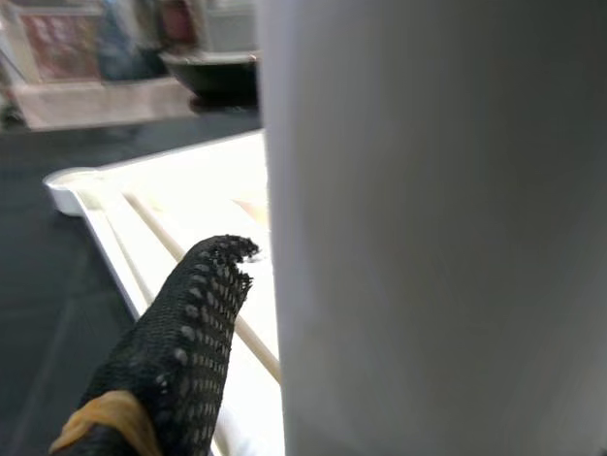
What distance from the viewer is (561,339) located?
2.39 inches

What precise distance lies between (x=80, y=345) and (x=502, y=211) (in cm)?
29.5

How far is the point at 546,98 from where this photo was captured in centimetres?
4.5

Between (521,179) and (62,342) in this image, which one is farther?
(62,342)

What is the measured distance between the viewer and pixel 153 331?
0.064m

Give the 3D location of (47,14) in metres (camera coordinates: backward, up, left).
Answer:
(-0.980, 0.542, 0.650)

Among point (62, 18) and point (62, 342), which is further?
point (62, 18)

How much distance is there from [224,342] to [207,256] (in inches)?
0.78

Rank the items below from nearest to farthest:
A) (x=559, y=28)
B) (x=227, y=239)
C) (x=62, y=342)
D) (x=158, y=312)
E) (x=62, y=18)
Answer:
(x=559, y=28) → (x=158, y=312) → (x=227, y=239) → (x=62, y=342) → (x=62, y=18)

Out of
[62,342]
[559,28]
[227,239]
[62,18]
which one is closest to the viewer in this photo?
[559,28]

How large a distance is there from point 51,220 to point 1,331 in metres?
0.175

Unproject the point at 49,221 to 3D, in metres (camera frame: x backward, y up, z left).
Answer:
(-0.422, 0.007, 0.276)

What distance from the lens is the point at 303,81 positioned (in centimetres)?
4.8

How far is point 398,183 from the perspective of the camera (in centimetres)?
5.2

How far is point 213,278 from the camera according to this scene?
0.076 metres

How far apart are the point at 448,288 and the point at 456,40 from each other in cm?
3.3

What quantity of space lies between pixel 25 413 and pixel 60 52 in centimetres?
109.7

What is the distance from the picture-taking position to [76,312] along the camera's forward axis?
0.297 meters

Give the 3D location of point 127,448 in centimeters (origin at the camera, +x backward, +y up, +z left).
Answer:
(-5.6, -3.2, 2.6)

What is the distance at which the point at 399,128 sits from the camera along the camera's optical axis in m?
0.049

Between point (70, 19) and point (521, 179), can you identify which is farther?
point (70, 19)

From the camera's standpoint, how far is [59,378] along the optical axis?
9.66 inches
